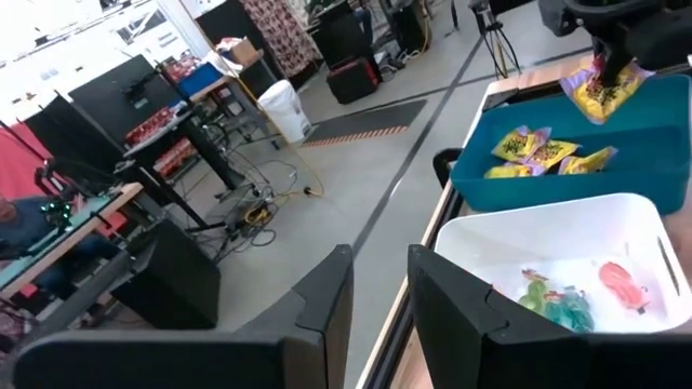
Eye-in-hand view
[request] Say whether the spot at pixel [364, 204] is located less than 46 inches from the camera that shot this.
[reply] no
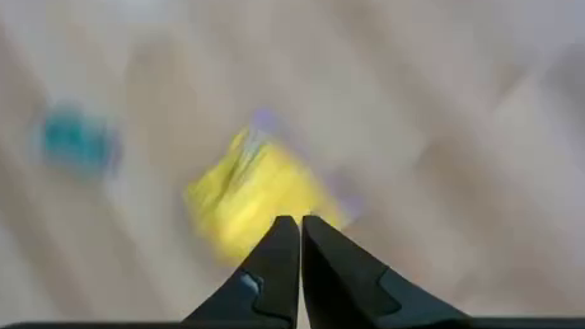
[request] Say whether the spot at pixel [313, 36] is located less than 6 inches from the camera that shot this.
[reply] no
